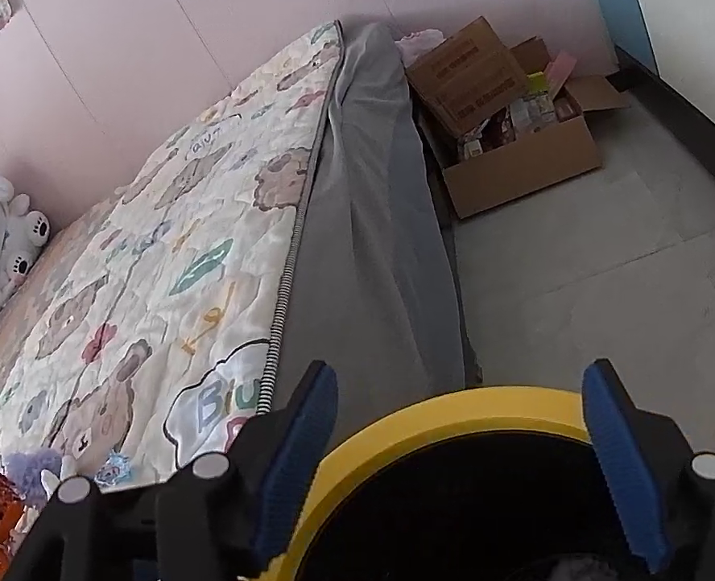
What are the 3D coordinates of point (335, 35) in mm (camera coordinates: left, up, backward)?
(89, 716, -1274)

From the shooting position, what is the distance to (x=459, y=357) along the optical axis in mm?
722

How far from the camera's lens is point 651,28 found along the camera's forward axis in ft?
2.926

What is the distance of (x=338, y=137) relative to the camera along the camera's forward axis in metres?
0.711

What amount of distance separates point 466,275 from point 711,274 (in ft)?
1.947

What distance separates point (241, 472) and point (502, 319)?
1024mm

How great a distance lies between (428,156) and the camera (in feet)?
4.016

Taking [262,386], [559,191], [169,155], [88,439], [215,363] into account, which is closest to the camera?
[262,386]

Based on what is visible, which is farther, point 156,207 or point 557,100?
point 557,100

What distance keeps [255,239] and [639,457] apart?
0.511 m

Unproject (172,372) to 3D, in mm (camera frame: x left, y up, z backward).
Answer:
(181, -80, -452)

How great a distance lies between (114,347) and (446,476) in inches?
18.67

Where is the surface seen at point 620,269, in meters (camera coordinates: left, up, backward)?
(-0.558, 0.037, -0.951)

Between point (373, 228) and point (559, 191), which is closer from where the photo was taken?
point (373, 228)

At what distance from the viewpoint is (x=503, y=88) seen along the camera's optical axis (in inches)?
49.17

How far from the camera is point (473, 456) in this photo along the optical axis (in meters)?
0.292

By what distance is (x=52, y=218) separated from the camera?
2.079m

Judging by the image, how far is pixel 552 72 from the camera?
1.351 metres

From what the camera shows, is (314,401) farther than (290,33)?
No

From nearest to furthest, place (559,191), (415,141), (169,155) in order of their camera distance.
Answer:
1. (415,141)
2. (559,191)
3. (169,155)

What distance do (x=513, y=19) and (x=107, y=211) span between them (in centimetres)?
154.5

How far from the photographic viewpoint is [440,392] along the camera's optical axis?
2.038 feet

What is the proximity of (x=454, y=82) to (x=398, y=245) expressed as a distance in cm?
77.6
